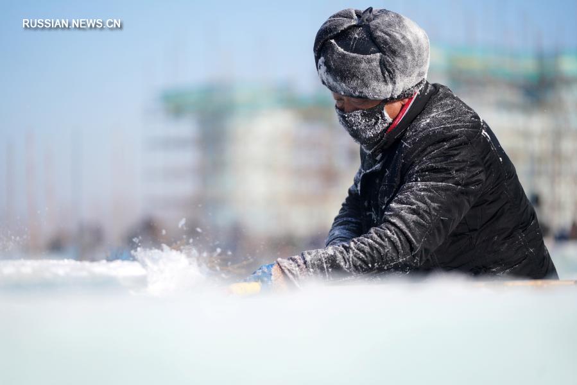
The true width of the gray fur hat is 0.3 m.
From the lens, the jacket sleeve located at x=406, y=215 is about 2.2 m away.
